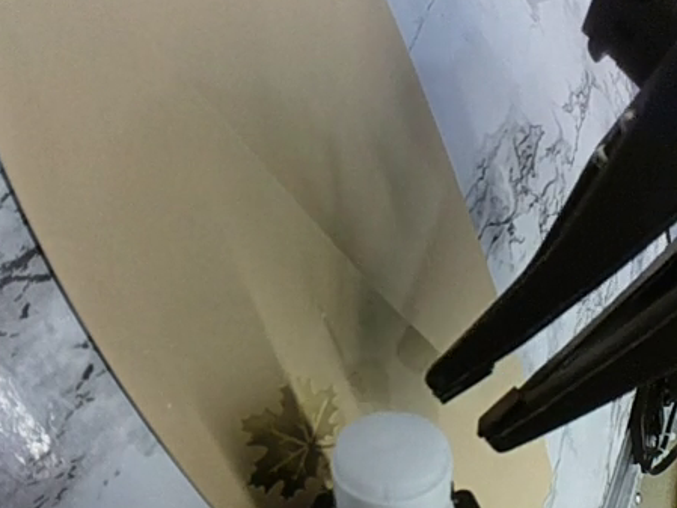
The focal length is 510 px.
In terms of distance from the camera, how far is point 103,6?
75 mm

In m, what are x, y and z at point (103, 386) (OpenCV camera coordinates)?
(-0.037, 0.020, 0.072)

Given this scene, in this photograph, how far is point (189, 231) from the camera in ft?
0.279

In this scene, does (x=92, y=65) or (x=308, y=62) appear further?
(x=308, y=62)

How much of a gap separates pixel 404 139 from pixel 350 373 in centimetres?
6.3

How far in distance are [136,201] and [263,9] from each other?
0.168ft

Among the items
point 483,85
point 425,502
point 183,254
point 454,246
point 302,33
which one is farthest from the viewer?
point 483,85

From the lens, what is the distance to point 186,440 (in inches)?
3.14

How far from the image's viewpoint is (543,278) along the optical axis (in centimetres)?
7.8

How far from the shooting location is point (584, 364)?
0.076 meters

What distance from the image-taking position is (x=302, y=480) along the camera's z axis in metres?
0.096

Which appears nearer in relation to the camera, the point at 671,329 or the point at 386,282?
the point at 671,329

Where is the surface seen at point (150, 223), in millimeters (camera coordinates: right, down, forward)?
(-31, -5, 80)

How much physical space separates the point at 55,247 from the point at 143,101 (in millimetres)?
29

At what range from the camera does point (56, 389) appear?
0.217ft

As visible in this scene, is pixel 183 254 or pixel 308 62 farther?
pixel 308 62

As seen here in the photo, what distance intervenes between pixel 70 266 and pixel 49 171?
15 mm

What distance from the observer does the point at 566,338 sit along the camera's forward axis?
0.203 meters

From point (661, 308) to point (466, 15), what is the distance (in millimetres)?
139

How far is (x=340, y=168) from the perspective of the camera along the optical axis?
0.114 meters

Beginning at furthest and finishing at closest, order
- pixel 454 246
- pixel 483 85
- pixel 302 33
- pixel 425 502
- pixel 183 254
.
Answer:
pixel 483 85
pixel 454 246
pixel 302 33
pixel 183 254
pixel 425 502

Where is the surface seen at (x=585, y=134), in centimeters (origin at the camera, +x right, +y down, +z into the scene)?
(14.3, -7.0, 26.6)

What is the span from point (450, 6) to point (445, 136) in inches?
2.10
